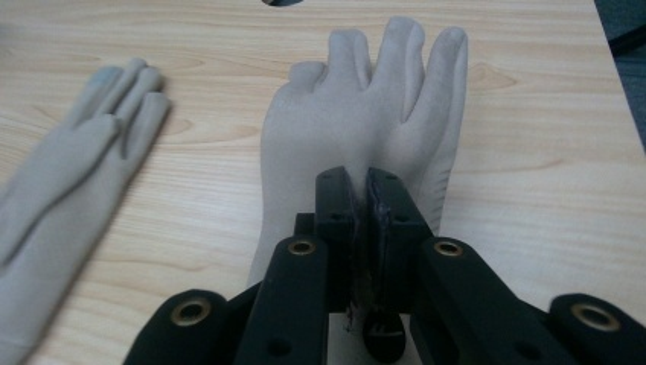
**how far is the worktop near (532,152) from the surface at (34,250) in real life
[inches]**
Around 11.5 inches

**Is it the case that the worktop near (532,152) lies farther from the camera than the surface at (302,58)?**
No

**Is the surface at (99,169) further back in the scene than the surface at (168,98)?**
No

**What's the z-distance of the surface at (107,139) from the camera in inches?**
Around 8.1 inches

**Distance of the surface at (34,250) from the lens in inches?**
Around 7.4 inches

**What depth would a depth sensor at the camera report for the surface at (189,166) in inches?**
Around 8.3 inches

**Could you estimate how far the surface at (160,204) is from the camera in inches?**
Around 7.8 inches

